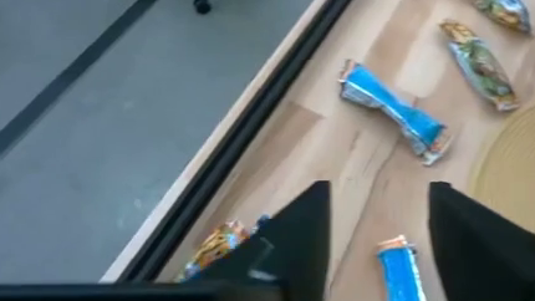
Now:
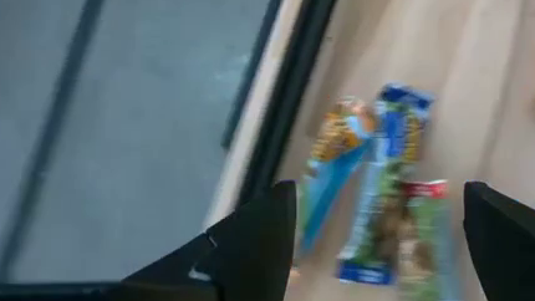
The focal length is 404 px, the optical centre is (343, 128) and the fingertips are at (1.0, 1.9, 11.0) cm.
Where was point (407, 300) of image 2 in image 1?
out of view
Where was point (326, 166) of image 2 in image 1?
[197, 268]
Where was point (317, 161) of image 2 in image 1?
[193, 263]
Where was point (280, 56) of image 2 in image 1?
[190, 179]
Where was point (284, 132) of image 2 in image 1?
[176, 237]
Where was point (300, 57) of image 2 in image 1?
[205, 183]
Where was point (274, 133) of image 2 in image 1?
[166, 235]
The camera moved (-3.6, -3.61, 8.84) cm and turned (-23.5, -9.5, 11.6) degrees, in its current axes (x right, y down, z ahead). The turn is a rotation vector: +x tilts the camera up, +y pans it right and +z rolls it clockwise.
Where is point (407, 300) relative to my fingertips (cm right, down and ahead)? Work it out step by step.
Match in image 1: out of view, so can't triangulate
Estimated depth ≈ 25.2 cm
Right of the camera = (x − centre x) × depth ÷ focal length = (407 − 343) × 25.2 ÷ 404 = 4.0 cm
Down from the camera = (y − centre y) × depth ÷ focal length = (300 − 128) × 25.2 ÷ 404 = 10.7 cm
From the fingertips = (right, down, depth) − fingertips = (4.0, 10.7, 25.2) − (1.0, 1.9, 11.0) = (3.0, 8.8, 14.2) cm
Between the fingers? no
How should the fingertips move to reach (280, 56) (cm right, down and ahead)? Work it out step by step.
Match in image 1: (190, 179)
Lens distortion: small
Corrected for the turn = (190, 179) rotated by (23.5, 9.5, -11.6) degrees = (257, 35)
Parallax in x = 257 − 280 = -23 px
Pixels from centre = 257 − 343 = -86 px
Depth = (focal length × move right − pixels from centre × move ahead) ÷ parallax = (404 × (-3.6) − (-86) × 8.84) ÷ (-23) = (-1454.4 − (-760.24)) ÷ (-23) = -694.16 ÷ (-23) = 30.2 cm
Right of the camera = (x − centre x) × depth ÷ focal length = (280 − 343) × 30.2 ÷ 404 = -4.7 cm
Down from the camera = (y − centre y) × depth ÷ focal length = (56 − 128) × 30.2 ÷ 404 = -5.4 cm
From the fingertips = (right, down, depth) − fingertips = (-4.7, -5.4, 30.2) − (1.0, 1.9, 11.0) = (-5.7, -7.3, 19.2) cm
Between the fingers? no
